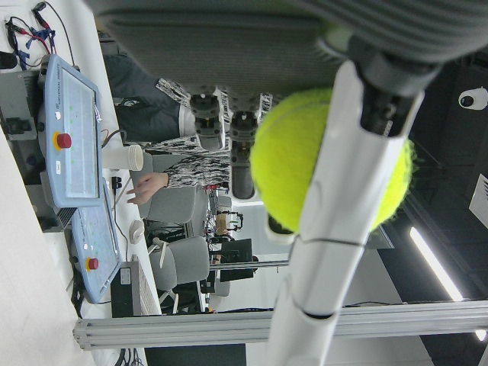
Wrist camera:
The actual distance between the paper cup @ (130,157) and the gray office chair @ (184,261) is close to 165.9 centimetres.
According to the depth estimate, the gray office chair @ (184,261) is 256.4 centimetres from the camera.
